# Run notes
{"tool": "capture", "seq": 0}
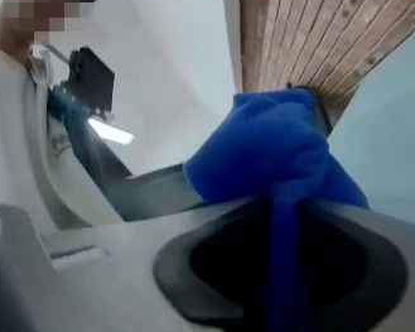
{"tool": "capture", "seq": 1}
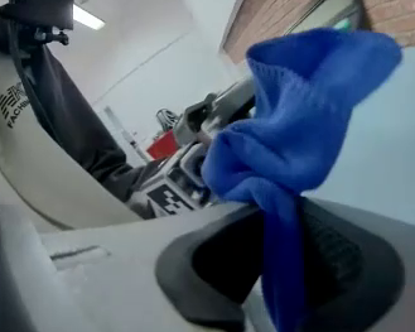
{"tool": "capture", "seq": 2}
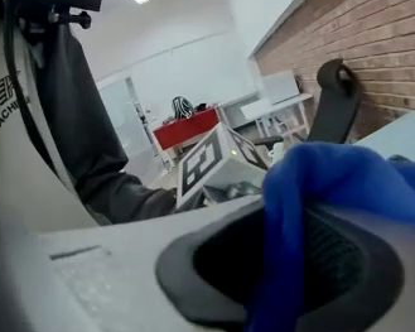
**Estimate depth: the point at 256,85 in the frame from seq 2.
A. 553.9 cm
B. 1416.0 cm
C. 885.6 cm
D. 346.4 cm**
D

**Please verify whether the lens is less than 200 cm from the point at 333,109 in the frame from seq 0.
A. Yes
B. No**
A

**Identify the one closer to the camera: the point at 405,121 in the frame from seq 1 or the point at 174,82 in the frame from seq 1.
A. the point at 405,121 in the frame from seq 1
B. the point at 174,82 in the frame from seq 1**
A

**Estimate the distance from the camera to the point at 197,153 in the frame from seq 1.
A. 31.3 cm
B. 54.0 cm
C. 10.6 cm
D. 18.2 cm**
D

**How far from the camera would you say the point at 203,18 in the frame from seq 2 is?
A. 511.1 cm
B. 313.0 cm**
B

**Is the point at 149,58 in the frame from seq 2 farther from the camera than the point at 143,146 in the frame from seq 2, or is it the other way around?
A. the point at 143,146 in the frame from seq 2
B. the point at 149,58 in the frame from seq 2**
A

